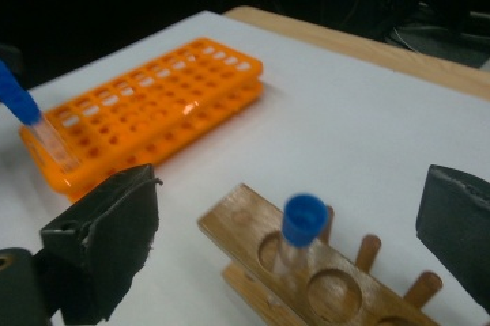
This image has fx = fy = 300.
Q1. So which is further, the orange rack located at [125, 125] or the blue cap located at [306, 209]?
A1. The orange rack is the more distant one.

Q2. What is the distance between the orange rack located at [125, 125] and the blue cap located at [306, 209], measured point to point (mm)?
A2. Roughly 231 mm in a straight line.

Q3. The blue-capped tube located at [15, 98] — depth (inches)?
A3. Depth: 8 in.

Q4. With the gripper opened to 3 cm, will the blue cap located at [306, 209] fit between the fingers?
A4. yes

